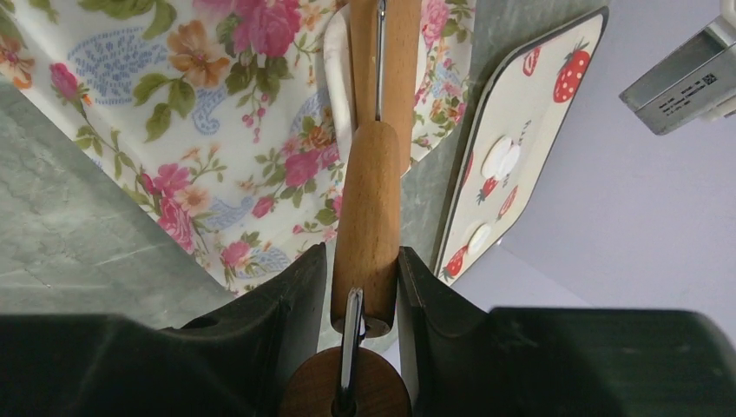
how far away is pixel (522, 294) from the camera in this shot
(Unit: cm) 71.2
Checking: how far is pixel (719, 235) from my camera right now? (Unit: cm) 49.8
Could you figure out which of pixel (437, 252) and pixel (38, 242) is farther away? pixel (437, 252)
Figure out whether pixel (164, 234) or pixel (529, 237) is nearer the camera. pixel (164, 234)
